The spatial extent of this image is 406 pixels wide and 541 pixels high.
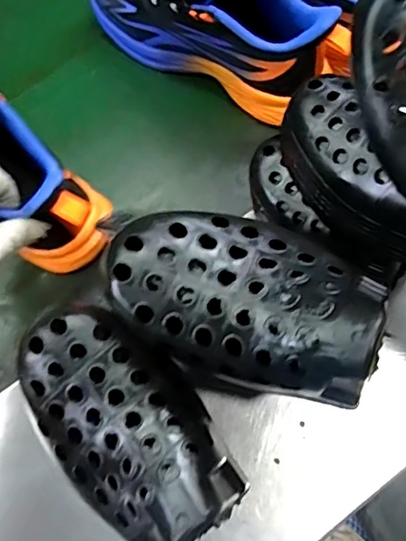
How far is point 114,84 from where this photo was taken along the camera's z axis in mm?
552

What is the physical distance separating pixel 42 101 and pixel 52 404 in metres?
0.335

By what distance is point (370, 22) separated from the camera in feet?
0.890

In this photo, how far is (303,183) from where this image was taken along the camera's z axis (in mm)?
378

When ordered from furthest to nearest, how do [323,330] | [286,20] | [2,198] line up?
1. [286,20]
2. [2,198]
3. [323,330]

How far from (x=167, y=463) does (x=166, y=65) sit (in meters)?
0.393

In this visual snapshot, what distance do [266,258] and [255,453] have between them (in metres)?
0.203

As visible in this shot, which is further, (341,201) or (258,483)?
(258,483)

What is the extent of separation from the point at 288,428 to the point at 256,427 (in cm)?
2.5

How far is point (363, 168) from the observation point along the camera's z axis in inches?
13.29

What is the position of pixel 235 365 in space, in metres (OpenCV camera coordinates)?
(0.016, 0.046, 0.261)

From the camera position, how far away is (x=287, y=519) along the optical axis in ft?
1.309

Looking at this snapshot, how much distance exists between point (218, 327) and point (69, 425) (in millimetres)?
100

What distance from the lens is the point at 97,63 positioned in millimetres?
561

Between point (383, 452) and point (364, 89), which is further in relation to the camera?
point (383, 452)

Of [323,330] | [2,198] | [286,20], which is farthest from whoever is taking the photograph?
[286,20]

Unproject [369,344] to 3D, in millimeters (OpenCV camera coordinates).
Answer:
(70, 31, 226)

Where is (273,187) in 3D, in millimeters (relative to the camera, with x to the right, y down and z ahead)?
(53, -63, 409)

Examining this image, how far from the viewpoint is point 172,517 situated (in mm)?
250

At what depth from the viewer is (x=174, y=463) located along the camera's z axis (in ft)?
0.865

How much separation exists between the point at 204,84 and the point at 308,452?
14.08 inches

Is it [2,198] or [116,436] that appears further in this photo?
[2,198]

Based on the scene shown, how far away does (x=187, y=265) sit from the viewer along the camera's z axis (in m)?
0.269
